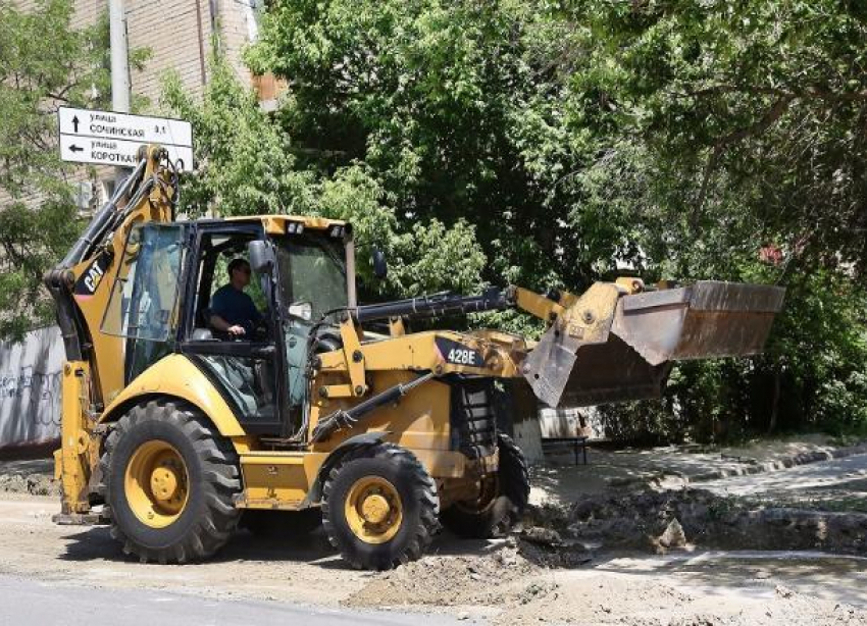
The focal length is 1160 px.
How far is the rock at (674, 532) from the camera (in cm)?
1005.5
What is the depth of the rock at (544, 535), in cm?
1014.8
